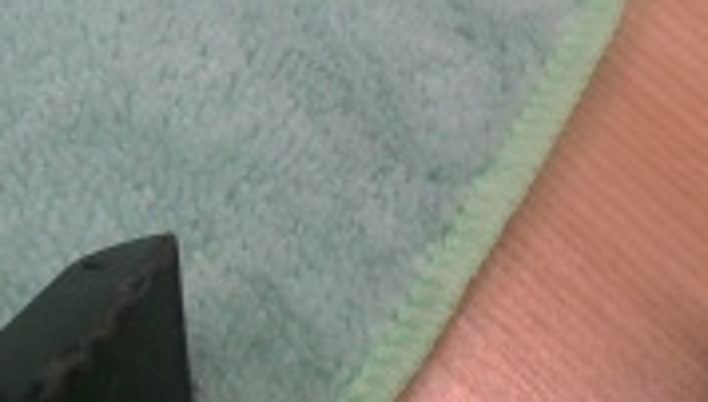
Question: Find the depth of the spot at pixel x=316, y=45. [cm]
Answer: 13.3 centimeters.

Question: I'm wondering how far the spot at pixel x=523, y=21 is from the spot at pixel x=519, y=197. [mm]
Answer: 32 millimeters.

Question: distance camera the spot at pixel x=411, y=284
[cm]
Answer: 11.3 centimeters.

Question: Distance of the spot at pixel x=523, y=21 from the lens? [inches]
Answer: 5.3 inches.

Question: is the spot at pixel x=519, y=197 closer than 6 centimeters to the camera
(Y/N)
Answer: N.

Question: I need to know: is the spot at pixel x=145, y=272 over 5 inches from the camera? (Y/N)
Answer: N.

